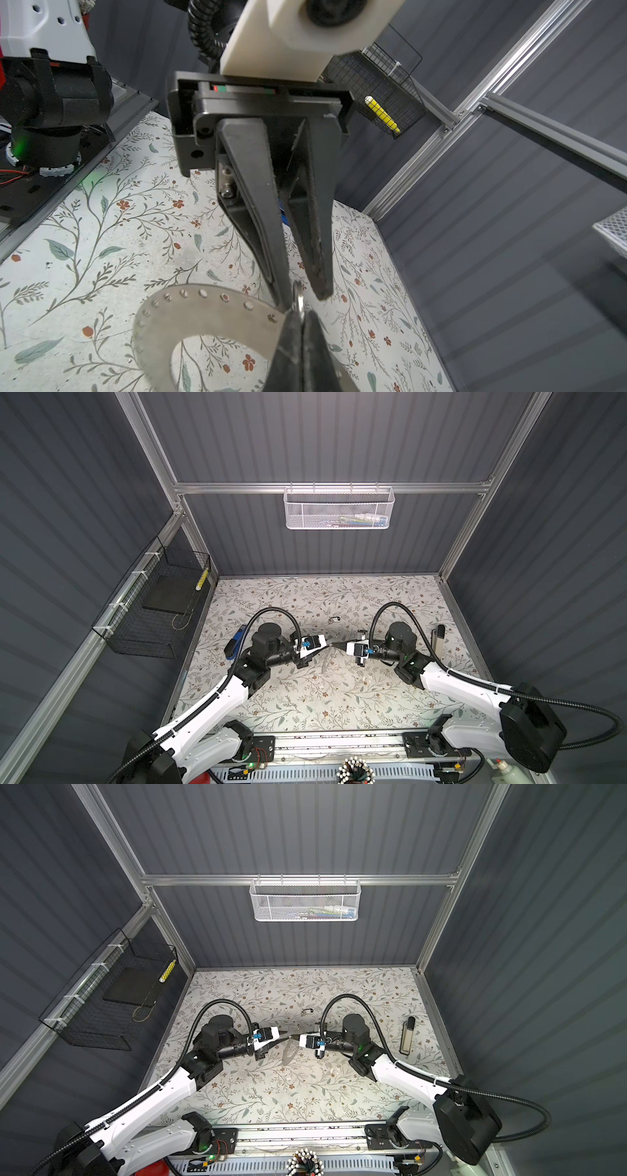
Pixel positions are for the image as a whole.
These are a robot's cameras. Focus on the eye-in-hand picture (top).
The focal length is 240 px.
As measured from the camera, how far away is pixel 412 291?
696 mm

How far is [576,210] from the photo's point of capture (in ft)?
1.56

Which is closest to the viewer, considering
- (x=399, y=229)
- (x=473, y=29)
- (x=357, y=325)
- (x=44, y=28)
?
(x=44, y=28)

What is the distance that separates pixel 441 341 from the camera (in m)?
0.60

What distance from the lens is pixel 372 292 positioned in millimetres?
565

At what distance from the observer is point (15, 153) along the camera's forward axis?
283 mm

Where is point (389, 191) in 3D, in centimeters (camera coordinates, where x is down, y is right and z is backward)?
(-1.7, 25.6, -84.3)

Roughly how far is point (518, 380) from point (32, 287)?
2.376 feet

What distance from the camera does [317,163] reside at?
0.401 feet

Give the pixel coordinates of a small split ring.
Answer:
[298, 297]

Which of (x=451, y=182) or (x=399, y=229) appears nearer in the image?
(x=451, y=182)

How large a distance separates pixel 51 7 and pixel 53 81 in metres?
0.07

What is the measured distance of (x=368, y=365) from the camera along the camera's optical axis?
0.42m

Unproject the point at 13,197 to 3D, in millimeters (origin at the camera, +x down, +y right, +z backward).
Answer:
(1, -346, -266)

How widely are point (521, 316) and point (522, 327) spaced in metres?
0.02

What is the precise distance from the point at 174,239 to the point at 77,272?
0.11m

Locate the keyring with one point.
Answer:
(208, 313)

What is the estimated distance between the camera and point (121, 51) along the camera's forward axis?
51.7 cm

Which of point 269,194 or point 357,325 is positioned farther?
point 357,325
